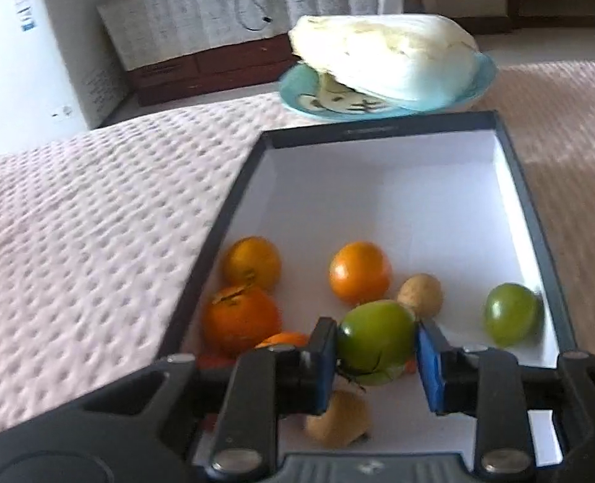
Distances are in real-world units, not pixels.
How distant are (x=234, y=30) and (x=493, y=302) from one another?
1.70 metres

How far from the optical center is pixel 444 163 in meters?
0.31

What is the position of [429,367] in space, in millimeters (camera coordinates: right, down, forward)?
(30, 30, 102)

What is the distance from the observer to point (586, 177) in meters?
0.28

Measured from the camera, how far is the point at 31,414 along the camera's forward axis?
234 mm

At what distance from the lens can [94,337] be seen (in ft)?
0.89

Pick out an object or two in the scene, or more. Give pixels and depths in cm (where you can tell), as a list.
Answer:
- green fruit [512, 313]: 18.7 cm
- open box [537, 214]

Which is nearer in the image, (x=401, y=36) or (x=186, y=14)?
(x=401, y=36)

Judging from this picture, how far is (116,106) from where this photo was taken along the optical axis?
1.92 metres

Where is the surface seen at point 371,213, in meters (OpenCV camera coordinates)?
(0.048, -0.019, 0.295)

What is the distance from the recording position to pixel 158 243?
1.085ft

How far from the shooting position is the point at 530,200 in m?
0.21

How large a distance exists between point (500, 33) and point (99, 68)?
6.068 ft

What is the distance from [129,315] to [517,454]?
26.6 centimetres

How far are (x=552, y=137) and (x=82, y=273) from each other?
1.265 feet

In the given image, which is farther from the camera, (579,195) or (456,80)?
(456,80)

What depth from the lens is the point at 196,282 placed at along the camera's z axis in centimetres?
23.4

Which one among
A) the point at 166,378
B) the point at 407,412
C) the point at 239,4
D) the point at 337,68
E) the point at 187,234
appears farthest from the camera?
the point at 239,4
